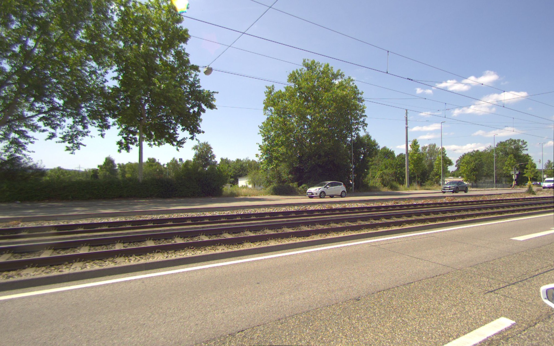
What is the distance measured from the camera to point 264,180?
119ft

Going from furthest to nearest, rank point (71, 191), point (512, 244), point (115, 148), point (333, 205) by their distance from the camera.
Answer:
point (115, 148), point (71, 191), point (333, 205), point (512, 244)

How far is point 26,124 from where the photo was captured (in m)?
22.5

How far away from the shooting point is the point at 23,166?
1955cm

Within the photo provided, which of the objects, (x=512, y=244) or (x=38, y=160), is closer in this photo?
(x=512, y=244)

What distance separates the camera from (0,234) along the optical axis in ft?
23.0

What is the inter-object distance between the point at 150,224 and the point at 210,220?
186cm

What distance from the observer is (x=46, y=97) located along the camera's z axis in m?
20.7

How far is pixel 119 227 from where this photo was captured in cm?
826

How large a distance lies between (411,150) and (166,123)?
3960 centimetres

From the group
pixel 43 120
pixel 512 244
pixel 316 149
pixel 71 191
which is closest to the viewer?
pixel 512 244

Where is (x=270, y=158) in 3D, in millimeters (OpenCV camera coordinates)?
(-894, -1765, 30865)

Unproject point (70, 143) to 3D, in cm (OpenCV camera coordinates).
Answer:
(-1633, -238, 2226)

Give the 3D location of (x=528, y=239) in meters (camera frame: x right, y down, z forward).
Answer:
(6.08, 1.50, 6.92)

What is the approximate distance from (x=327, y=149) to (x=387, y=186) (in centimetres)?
1316

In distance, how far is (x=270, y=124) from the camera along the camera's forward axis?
3120 centimetres

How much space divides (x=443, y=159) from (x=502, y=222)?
5329 centimetres

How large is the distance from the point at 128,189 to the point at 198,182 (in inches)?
219

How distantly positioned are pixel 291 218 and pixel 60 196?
60.6 ft

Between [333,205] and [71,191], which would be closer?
[333,205]

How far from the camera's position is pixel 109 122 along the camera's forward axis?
2515 cm

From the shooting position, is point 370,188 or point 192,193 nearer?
point 192,193

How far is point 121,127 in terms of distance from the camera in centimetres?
2694
